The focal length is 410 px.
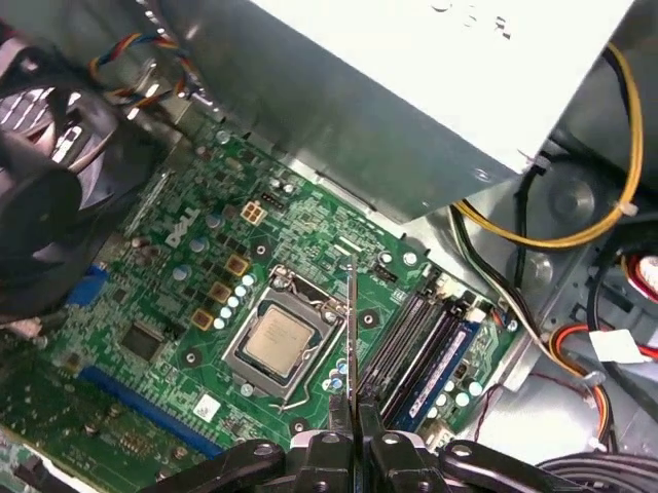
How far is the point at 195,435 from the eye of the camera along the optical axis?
23.2 cm

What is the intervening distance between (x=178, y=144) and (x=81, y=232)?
70 mm

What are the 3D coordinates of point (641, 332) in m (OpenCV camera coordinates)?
(0.194, 0.050, 0.250)

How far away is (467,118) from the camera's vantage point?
0.101 metres

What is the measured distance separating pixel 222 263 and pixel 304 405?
0.315 feet

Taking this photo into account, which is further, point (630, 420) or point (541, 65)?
point (630, 420)

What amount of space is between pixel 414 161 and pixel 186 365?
17.9 cm

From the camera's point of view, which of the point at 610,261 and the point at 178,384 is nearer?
the point at 610,261

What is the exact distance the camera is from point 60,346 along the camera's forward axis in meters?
0.236

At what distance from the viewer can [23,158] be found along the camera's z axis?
130mm

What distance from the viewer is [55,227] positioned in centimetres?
15.1

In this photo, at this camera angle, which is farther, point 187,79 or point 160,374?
point 160,374

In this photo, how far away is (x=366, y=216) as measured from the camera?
0.248m

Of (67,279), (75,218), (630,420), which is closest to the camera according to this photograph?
(75,218)

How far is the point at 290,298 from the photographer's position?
0.235 m

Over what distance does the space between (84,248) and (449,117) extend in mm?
167

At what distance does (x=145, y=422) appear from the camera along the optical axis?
0.219 m

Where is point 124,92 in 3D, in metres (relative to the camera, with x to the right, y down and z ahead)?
(-0.096, -0.076, 0.192)

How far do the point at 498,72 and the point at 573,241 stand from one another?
0.127 meters

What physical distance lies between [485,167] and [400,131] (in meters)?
0.028

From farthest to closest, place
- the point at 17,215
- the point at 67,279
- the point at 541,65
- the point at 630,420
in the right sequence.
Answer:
the point at 630,420, the point at 67,279, the point at 17,215, the point at 541,65

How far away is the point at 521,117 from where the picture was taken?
0.100m

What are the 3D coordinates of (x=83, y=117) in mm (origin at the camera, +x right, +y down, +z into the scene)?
(-100, -55, 165)
